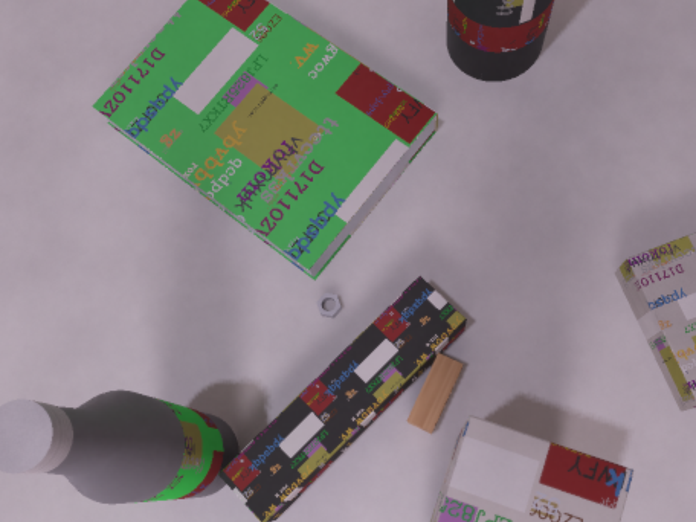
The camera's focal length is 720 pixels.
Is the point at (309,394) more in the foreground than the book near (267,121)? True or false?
True.
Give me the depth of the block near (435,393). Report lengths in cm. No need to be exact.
It's roughly 48 centimeters from the lens.
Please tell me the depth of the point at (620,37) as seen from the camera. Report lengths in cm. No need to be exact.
The camera is 57 centimeters from the point at (620,37).
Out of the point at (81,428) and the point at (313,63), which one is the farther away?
I'd go with the point at (313,63).
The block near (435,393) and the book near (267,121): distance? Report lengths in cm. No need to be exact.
~24 centimeters
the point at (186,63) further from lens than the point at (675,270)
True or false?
True.
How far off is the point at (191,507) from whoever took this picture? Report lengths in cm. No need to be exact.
It's 50 centimeters away.
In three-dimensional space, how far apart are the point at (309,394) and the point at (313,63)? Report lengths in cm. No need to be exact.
Straight line: 25 centimeters.
